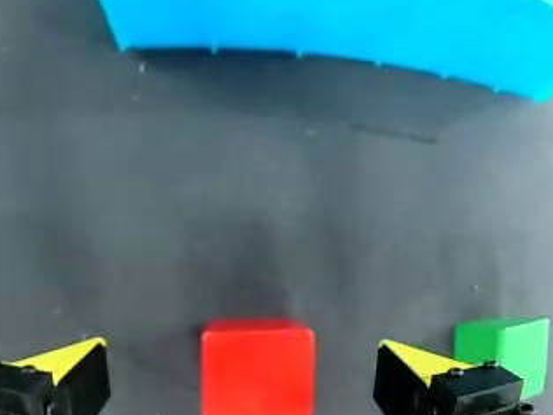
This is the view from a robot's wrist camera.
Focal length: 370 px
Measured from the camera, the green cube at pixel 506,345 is 105 mm away.
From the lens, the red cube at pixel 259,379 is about 89 mm away.
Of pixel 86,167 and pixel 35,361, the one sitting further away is pixel 86,167.
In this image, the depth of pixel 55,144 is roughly 118 mm.
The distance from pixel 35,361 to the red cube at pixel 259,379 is 60 mm.
